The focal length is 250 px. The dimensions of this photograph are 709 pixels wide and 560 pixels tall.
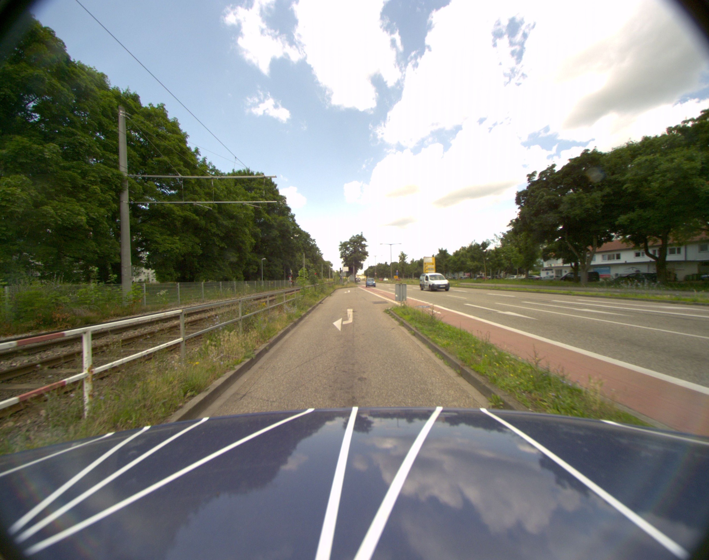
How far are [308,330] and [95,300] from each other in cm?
849

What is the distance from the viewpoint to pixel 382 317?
1009cm

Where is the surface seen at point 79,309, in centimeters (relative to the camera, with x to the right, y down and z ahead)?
(-1044, 99, 941)

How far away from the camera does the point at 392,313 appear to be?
1016 centimetres

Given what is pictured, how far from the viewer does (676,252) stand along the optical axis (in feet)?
136

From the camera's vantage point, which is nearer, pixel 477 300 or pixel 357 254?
pixel 477 300

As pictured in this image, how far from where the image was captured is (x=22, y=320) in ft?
25.3

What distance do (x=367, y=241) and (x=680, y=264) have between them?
5384cm

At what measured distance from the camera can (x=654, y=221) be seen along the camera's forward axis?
17.9 metres

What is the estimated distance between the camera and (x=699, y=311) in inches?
353

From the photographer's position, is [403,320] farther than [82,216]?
No

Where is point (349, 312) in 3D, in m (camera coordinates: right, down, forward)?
(-0.32, 1.43, 12.05)

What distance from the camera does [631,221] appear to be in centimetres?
2220

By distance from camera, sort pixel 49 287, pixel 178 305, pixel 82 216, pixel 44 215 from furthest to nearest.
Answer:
pixel 178 305, pixel 82 216, pixel 44 215, pixel 49 287

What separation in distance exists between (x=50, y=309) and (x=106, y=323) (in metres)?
1.97

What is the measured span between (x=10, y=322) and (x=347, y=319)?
10725mm

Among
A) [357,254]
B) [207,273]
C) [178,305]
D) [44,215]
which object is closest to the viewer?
[44,215]

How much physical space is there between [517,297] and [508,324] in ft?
31.6

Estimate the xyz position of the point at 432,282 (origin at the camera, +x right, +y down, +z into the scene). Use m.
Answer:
(7.46, -0.04, 24.32)

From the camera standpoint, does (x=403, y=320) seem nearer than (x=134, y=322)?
Yes

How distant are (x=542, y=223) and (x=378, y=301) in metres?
21.0

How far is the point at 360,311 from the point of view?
12.4 metres

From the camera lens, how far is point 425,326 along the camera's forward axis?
280 inches
